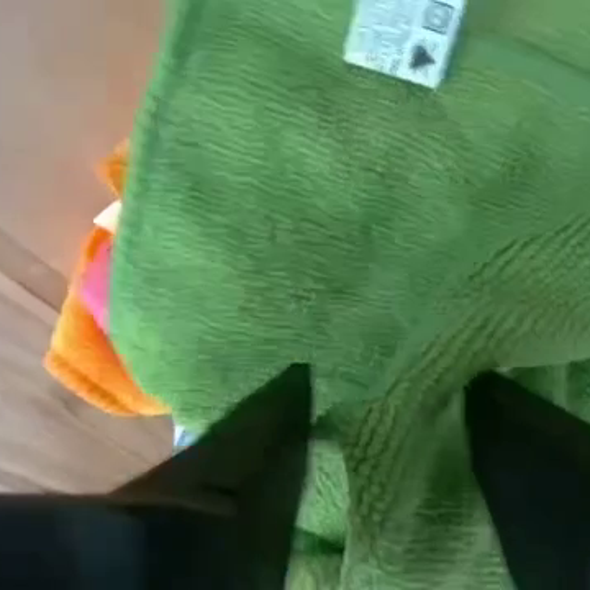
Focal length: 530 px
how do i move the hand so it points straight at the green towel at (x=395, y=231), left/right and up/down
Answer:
right by 0.1 centimetres; up by 3.0 centimetres
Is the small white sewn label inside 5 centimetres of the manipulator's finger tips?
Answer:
no
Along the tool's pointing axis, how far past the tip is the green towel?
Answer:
1.7 centimetres
